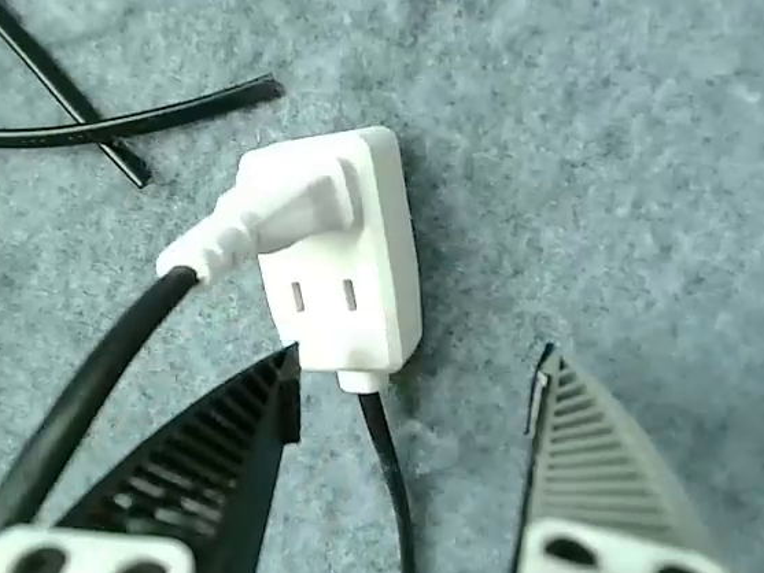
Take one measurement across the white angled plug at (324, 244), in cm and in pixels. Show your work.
Actual size ≈ 4.8 cm
Endpoints: (274, 322), (394, 139)
Size in the image = √((394 - 274)² + (322 - 139)²) = 219 px
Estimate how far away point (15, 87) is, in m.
0.152
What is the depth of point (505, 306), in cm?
14.2
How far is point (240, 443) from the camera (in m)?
0.099
